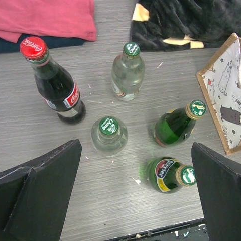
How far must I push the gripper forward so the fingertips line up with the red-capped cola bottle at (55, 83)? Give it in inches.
approximately 5.1 in
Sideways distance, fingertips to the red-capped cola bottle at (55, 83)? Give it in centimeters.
left 11.2 cm
